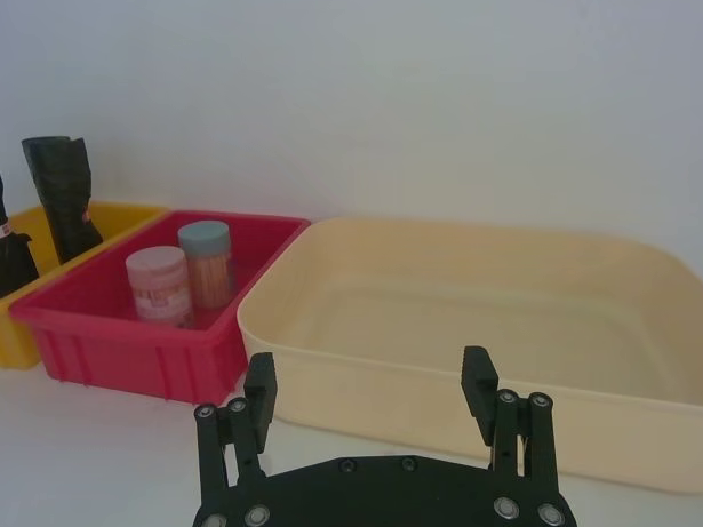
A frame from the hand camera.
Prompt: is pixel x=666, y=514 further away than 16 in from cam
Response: Nope

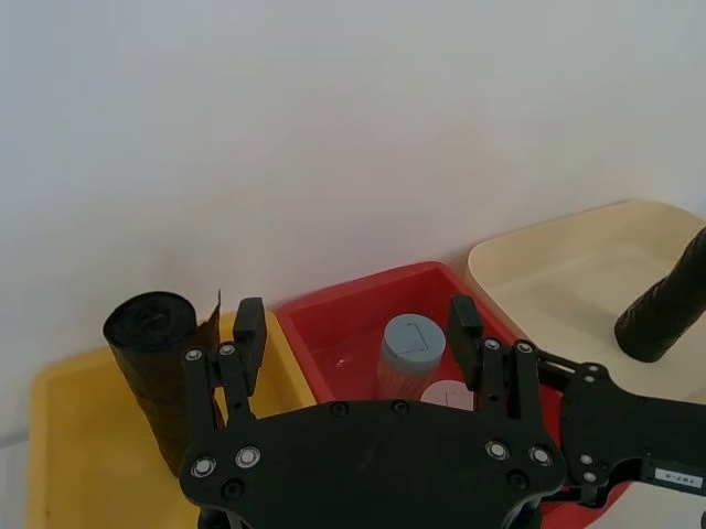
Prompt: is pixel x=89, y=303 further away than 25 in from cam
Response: Nope

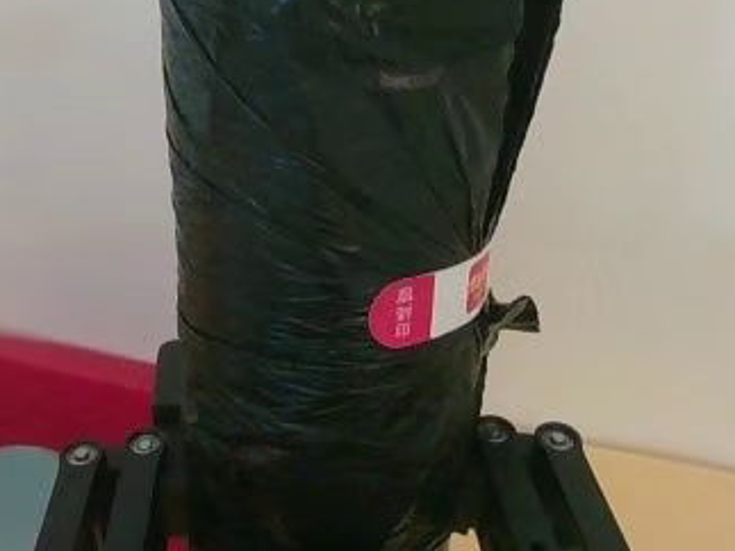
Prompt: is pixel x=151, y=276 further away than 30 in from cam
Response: Nope

